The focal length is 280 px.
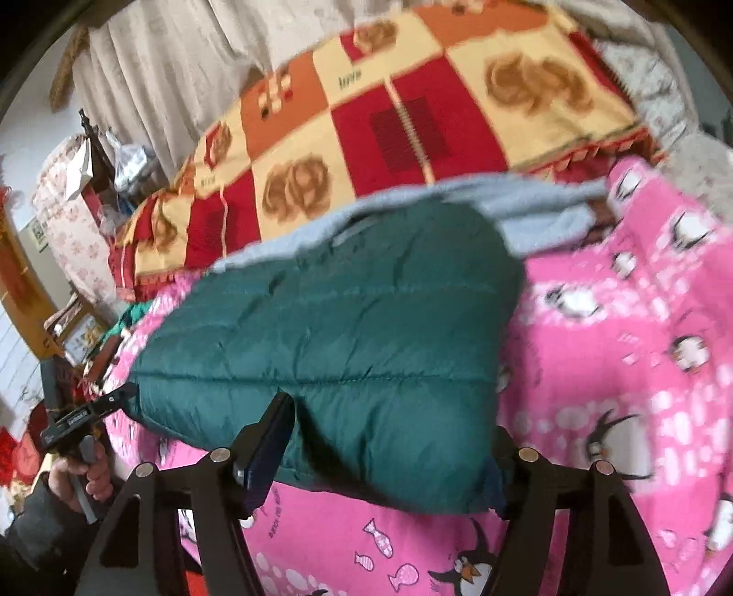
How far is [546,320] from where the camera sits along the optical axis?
198mm

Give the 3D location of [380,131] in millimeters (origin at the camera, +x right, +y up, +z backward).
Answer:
(20, 353, -430)

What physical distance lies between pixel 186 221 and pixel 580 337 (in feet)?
2.999

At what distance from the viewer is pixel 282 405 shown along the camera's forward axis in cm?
10.2

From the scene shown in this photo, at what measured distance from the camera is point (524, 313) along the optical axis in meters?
0.212

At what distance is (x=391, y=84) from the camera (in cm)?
39.0

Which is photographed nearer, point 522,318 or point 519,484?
point 519,484

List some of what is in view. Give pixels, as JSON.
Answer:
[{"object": "pink quilt", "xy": [619, 344]}]

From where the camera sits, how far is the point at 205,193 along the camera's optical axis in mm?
685

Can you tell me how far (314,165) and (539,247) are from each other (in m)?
0.452

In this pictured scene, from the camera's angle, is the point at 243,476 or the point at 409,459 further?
the point at 409,459

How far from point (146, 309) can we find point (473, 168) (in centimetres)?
87.1

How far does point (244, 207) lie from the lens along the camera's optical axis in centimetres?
62.9

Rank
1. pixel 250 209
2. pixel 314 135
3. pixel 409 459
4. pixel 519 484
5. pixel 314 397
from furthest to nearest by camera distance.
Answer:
pixel 250 209 → pixel 314 135 → pixel 314 397 → pixel 409 459 → pixel 519 484

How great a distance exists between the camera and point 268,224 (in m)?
0.599

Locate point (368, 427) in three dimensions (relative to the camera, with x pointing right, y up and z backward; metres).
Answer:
(0.000, -0.038, -0.099)

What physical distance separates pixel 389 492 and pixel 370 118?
22.15 inches

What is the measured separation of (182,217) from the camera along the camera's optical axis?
66.6 cm
